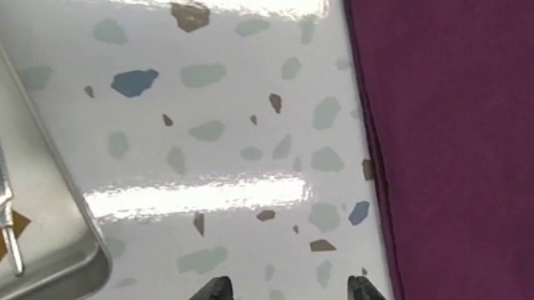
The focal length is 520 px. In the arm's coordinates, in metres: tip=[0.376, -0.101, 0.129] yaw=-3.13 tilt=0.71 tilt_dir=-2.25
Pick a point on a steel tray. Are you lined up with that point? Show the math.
Steel tray: pixel (70, 272)
Spot straight below the gripper: (179, 179)
Gap right in the image: about -0.052 m
Gap up in the image: about -0.036 m
Image right, in the arm's axes = (cos(yaw), sin(yaw)) = (cos(-3.13), sin(-3.13)) = (-1.000, -0.012)
Image up, in the arm's axes = (-sin(yaw), cos(yaw)) = (0.012, -1.000)
Move = gap right * image right + gap up * image up = -0.052 * (-1.000, -0.012) + (-0.036) * (0.012, -1.000) = (0.052, 0.037) m
Target = tip + move = (0.376, -0.101) + (0.052, 0.037) = (0.428, -0.064) m
Distance to move = sqrt(0.052^2 + 0.037^2) = 0.064 m
Lined up (within 0.02 m)? 0.064 >= 0.02, so no
